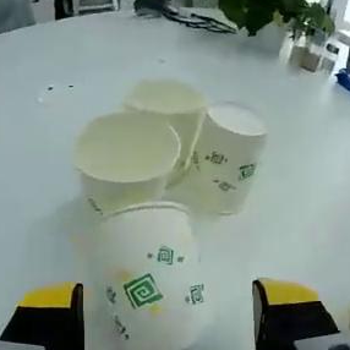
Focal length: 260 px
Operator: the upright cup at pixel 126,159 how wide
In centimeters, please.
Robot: 6.5
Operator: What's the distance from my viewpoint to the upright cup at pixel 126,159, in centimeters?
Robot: 15.2
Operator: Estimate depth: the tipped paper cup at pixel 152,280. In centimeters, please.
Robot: 11.9
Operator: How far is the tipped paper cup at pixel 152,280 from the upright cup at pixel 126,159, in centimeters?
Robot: 7.1
